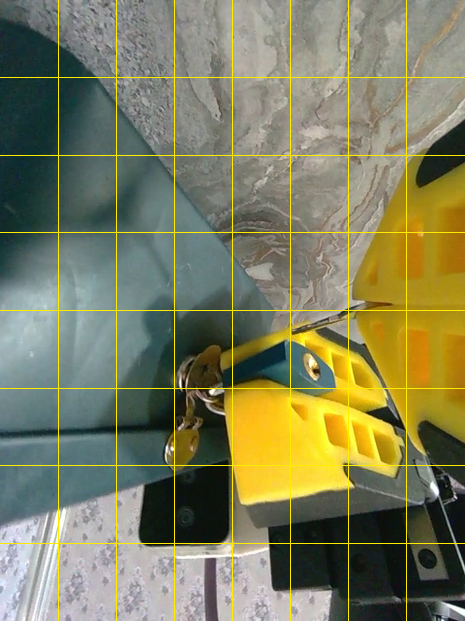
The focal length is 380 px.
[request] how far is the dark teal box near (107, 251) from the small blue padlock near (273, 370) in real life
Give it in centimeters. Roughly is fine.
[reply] ~5 centimeters.
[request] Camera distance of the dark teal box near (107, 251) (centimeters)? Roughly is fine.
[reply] ~7 centimeters.
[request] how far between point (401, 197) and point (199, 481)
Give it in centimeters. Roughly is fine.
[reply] ~16 centimeters.
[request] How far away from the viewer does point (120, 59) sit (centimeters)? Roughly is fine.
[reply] ~11 centimeters.
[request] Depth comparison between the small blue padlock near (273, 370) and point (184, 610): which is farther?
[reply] Point (184, 610).
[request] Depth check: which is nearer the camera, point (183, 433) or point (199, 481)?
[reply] Point (183, 433).
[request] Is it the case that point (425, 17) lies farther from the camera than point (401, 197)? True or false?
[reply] True.
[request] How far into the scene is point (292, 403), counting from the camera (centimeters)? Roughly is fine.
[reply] ~11 centimeters.
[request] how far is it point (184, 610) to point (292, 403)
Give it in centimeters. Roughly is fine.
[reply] ~76 centimeters.
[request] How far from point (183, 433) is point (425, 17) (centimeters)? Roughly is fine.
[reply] ~13 centimeters.
